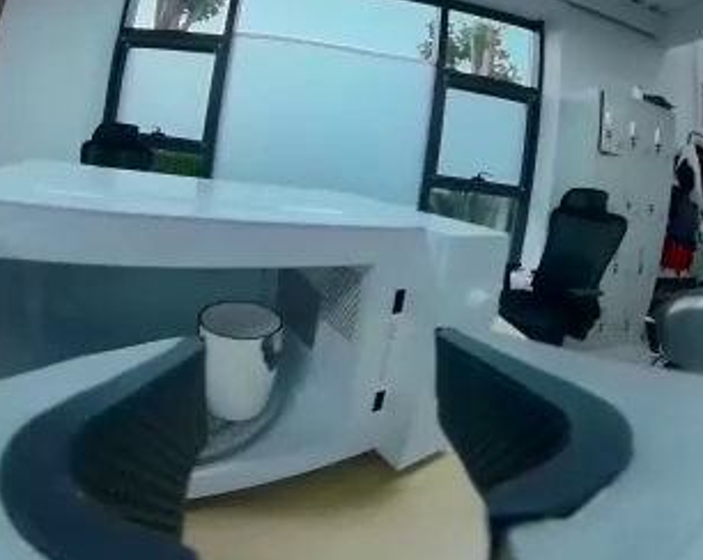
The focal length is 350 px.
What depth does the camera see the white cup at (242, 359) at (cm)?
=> 29.6 centimeters
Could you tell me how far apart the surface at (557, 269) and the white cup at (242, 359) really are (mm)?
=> 2214 millimeters
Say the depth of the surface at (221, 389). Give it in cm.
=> 30.6 centimeters
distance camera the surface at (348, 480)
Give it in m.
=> 0.346 meters
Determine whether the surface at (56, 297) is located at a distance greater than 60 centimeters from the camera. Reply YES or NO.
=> NO
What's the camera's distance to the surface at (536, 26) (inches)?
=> 91.8 inches
